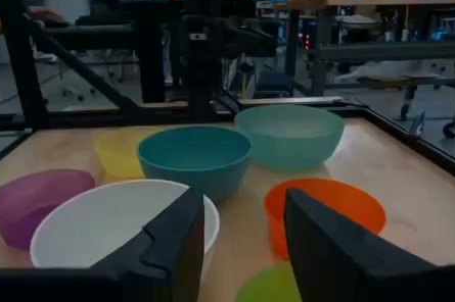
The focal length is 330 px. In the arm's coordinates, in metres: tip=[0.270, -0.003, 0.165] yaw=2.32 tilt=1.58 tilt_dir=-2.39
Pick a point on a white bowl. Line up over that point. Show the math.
White bowl: pixel (100, 218)
Going straight down, the gripper lands: below the picture
Gap right in the picture ≈ -0.121 m
Gap up in the picture ≈ 0.190 m
Picture right, in the arm's axes = (cos(yaw), sin(yaw)) = (cos(2.32), sin(2.32)) = (-0.681, 0.732)
Picture up, in the arm's axes = (-sin(yaw), cos(yaw)) = (-0.732, -0.681)
Move = gap right × picture right + gap up × picture up = -0.121 × (-0.681, 0.732) + 0.190 × (-0.732, -0.681) = (-0.057, -0.218) m
New position = tip + move = (0.270, -0.003) + (-0.057, -0.218) = (0.213, -0.221) m
Distance to move = √((-0.057)² + (-0.218)²) = 0.225 m
Lined up to begin with (within 0.02 m)? 0.225 ≥ 0.02, so no
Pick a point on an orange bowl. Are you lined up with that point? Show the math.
Orange bowl: pixel (342, 196)
Going straight down, the gripper lands: below the picture
Gap right in the picture ≈ 0.138 m
Gap up in the picture ≈ 0.238 m
Picture right, in the arm's axes = (cos(yaw), sin(yaw)) = (cos(2.32), sin(2.32)) = (-0.681, 0.732)
Picture up, in the arm's axes = (-sin(yaw), cos(yaw)) = (-0.732, -0.681)
Move = gap right × picture right + gap up × picture up = 0.138 × (-0.681, 0.732) + 0.238 × (-0.732, -0.681) = (-0.268, -0.061) m
New position = tip + move = (0.270, -0.003) + (-0.268, -0.061) = (0.002, -0.064) m
Distance to move = √((-0.268)² + (-0.061)²) = 0.275 m
Lined up (within 0.02 m)? 0.275 ≥ 0.02, so no
